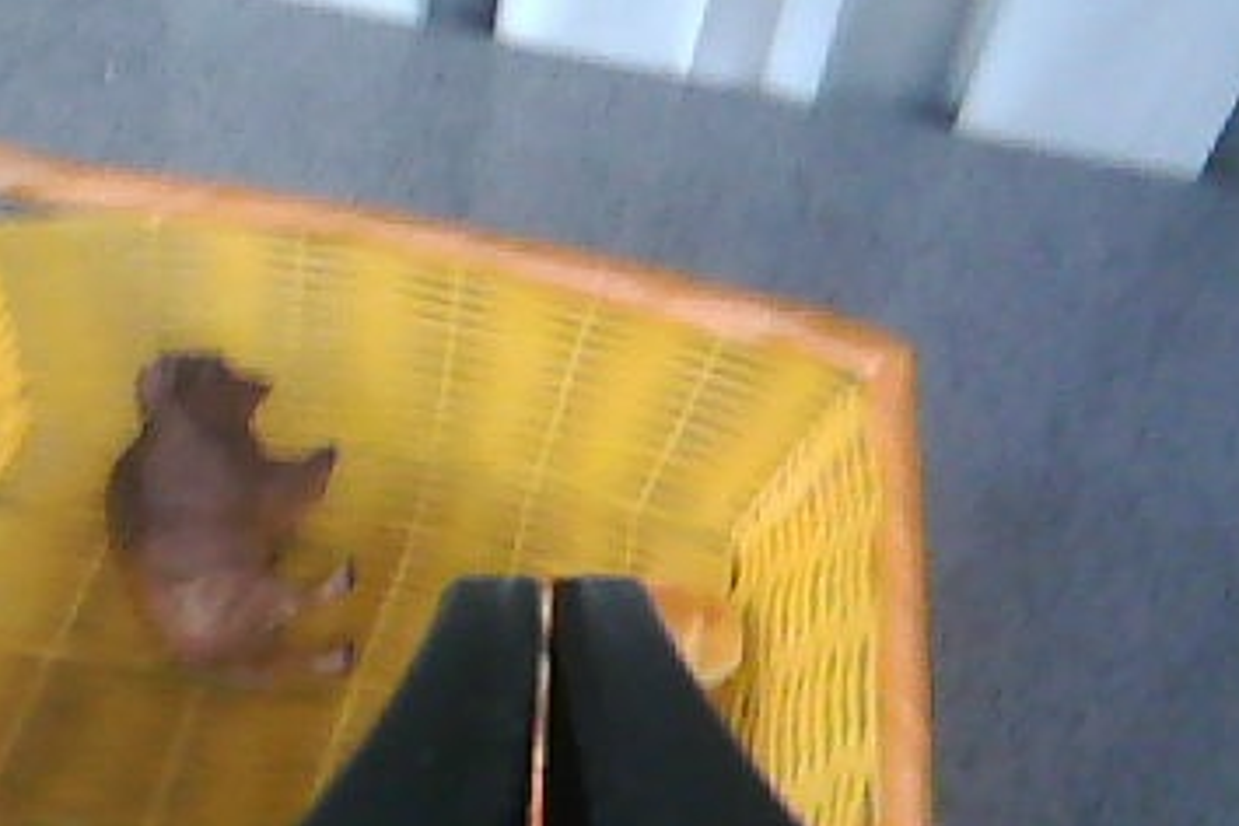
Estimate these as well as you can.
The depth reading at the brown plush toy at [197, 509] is forty-six centimetres.
